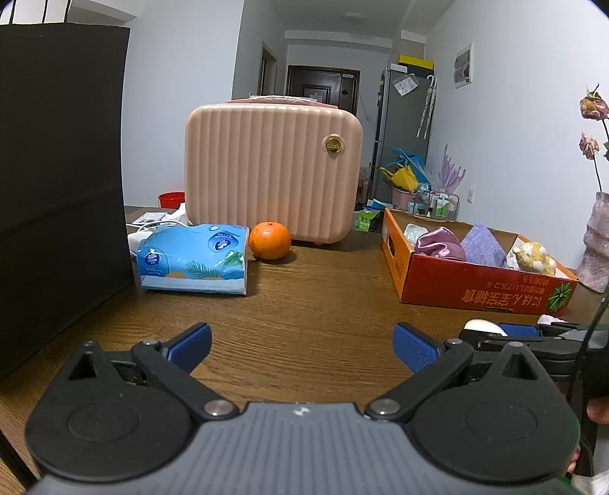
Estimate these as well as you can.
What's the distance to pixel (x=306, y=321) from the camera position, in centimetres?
30.2 centimetres
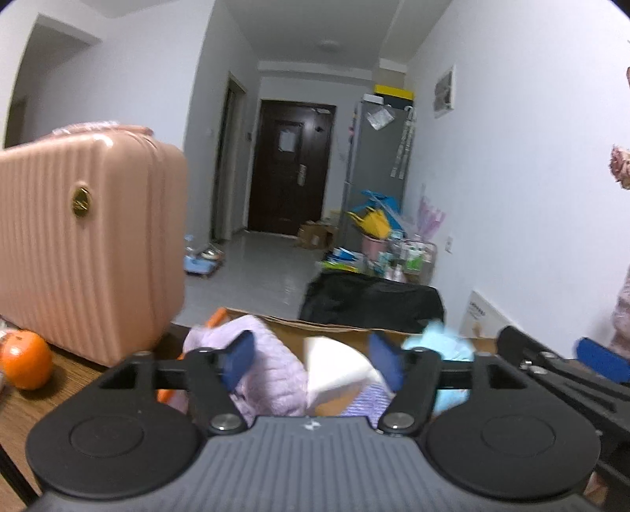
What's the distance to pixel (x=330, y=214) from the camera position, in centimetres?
451.0 centimetres
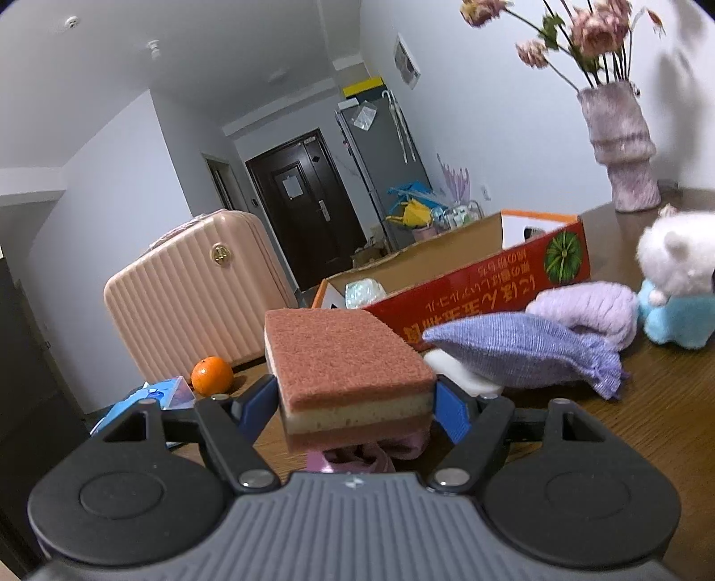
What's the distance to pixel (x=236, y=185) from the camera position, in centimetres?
382.0 centimetres
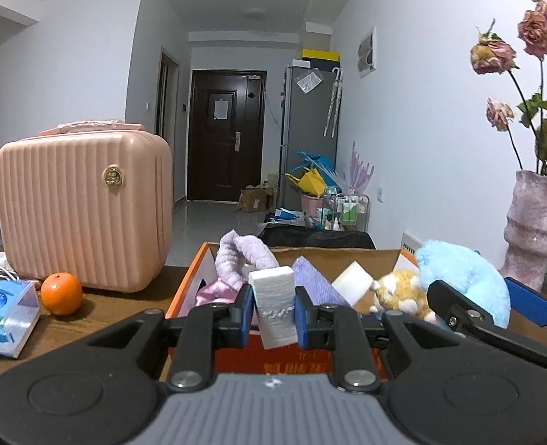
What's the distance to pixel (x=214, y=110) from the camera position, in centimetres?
437.3 centimetres
